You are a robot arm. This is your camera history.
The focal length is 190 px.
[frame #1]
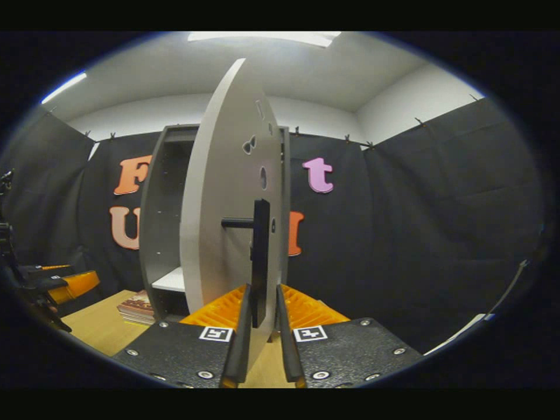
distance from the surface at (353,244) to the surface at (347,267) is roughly 15.9 centimetres
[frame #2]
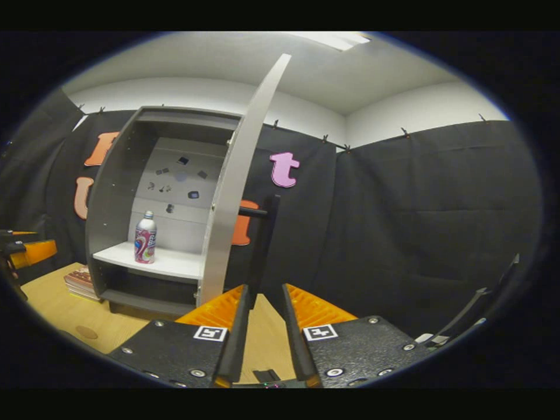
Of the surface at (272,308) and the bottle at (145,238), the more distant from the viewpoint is the surface at (272,308).
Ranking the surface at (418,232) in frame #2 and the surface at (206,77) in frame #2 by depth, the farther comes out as the surface at (206,77) in frame #2.
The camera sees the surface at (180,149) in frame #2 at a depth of 70.1 centimetres.
